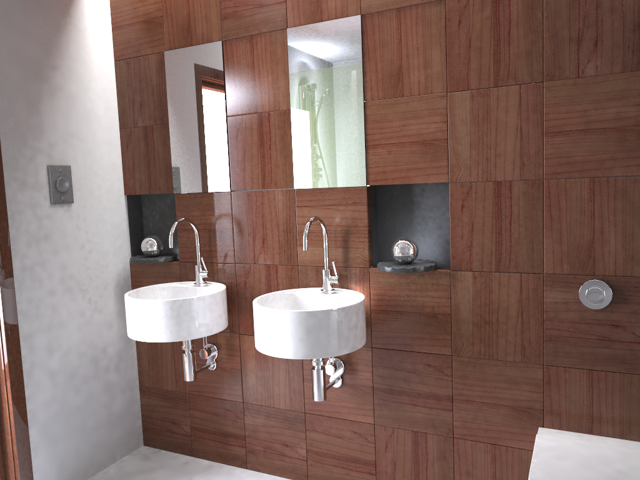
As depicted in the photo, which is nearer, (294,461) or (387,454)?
(387,454)

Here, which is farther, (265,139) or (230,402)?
(230,402)

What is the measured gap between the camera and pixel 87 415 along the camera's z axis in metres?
2.51

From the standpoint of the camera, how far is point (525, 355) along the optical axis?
6.34 ft

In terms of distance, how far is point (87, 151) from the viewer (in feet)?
8.18

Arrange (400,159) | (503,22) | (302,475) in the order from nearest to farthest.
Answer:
1. (503,22)
2. (400,159)
3. (302,475)

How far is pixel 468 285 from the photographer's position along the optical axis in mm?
1997

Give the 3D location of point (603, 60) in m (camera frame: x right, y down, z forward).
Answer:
(0.88, -0.56, 1.73)

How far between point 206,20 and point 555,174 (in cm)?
155

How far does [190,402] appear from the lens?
2647mm

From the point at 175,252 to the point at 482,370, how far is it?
155 centimetres

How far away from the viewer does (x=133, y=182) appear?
8.71 ft

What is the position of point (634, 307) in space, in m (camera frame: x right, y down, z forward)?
(1.00, 0.22, 1.77)

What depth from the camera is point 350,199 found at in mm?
2165

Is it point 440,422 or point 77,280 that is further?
point 77,280

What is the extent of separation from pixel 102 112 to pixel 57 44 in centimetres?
34

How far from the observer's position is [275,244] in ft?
7.67

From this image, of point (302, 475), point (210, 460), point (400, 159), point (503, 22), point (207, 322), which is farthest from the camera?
point (210, 460)

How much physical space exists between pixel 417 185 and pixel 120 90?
1.49 metres

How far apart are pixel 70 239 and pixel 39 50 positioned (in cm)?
79

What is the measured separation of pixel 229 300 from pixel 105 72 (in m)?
1.21

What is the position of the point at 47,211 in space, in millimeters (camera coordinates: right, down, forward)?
(-1138, -119, 2317)

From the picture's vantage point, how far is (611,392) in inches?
71.7
